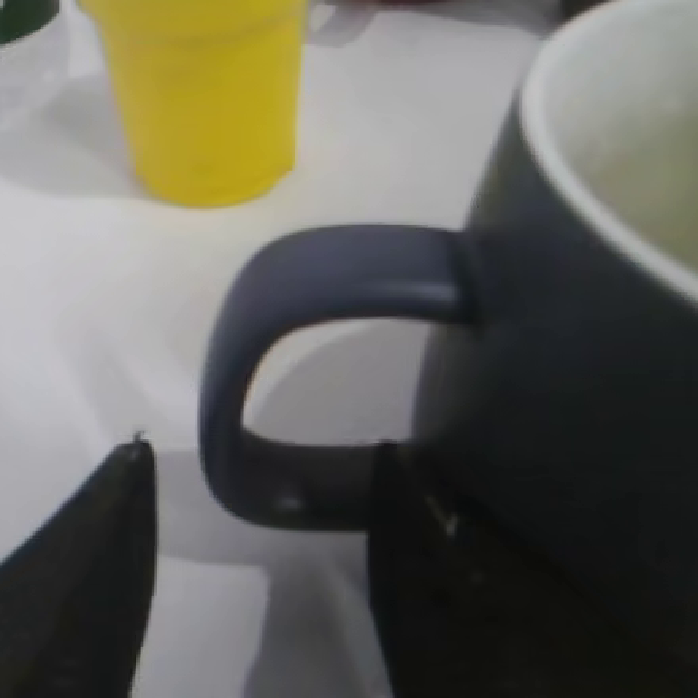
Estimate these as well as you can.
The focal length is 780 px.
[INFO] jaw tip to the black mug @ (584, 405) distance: 57 mm
